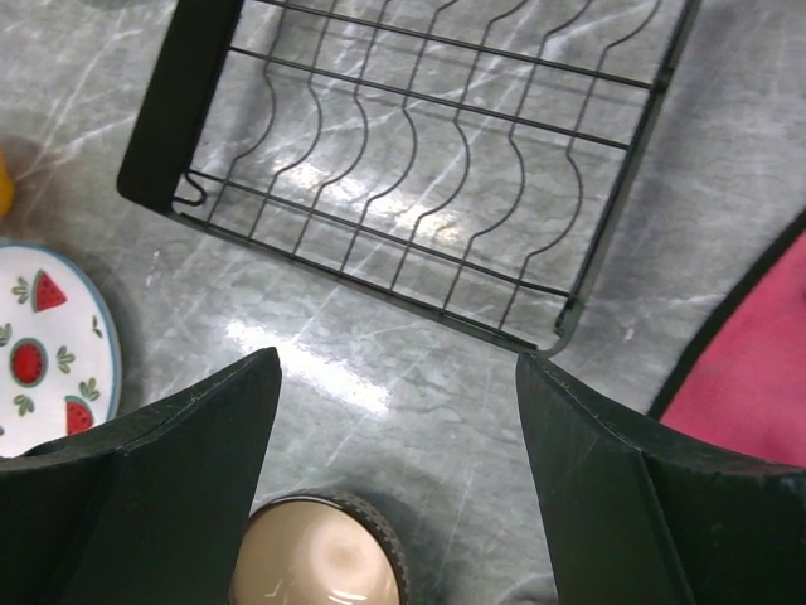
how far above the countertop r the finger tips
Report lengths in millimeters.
About 177 millimetres
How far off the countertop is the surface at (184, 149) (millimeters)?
About 33 millimetres
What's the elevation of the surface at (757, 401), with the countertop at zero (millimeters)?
About 26 millimetres
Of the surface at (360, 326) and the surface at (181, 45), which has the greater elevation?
The surface at (181, 45)
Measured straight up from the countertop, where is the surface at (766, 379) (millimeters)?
About 15 millimetres
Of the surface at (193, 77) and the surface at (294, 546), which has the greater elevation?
The surface at (193, 77)
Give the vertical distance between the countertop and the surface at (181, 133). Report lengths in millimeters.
About 40 millimetres
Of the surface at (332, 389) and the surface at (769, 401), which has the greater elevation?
The surface at (769, 401)
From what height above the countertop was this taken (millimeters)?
About 321 millimetres
